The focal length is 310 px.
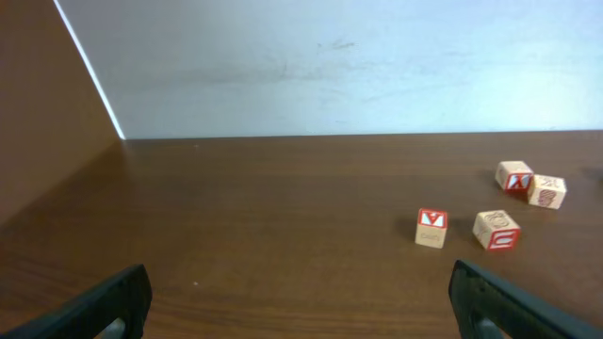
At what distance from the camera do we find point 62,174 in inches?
22.75

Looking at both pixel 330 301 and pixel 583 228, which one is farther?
pixel 583 228

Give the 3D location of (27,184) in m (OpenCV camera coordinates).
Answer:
(-0.472, 0.024, 0.519)

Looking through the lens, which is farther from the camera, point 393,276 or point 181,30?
point 181,30

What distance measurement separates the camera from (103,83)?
2.124 feet

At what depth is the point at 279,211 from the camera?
0.435 m

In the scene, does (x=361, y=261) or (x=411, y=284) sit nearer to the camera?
(x=411, y=284)

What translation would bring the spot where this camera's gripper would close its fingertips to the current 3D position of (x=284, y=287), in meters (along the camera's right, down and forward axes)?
(-0.019, 0.092, 0.230)

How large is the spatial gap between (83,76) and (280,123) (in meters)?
0.417

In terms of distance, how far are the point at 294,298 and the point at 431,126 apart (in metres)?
0.436

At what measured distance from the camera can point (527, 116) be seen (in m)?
0.552

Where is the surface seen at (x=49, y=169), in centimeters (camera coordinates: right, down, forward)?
(-46.4, -0.2, 55.5)

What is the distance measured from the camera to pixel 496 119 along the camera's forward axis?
1.848ft

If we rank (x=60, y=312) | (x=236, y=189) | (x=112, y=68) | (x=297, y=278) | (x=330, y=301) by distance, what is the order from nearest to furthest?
1. (x=60, y=312)
2. (x=330, y=301)
3. (x=297, y=278)
4. (x=236, y=189)
5. (x=112, y=68)

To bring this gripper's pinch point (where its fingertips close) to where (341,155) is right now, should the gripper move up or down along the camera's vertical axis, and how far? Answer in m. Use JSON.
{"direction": "up", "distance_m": 0.059}

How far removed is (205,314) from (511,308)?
301 millimetres

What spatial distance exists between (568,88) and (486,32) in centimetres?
17.8

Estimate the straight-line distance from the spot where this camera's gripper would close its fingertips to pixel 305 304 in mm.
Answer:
234

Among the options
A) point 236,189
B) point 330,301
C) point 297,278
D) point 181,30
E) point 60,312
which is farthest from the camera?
point 181,30

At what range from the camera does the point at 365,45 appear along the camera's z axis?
1.744 feet

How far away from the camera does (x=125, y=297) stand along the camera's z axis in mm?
81

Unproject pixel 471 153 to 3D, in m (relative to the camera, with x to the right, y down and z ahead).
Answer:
(0.285, -0.027, 0.514)

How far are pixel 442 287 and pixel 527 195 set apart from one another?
0.211 m

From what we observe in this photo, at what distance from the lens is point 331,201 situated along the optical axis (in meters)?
0.443

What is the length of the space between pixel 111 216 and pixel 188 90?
0.957 feet

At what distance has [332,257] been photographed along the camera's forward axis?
0.353 metres

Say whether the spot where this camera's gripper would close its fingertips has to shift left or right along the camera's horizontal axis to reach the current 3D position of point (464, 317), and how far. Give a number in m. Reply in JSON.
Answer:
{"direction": "right", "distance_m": 0.047}
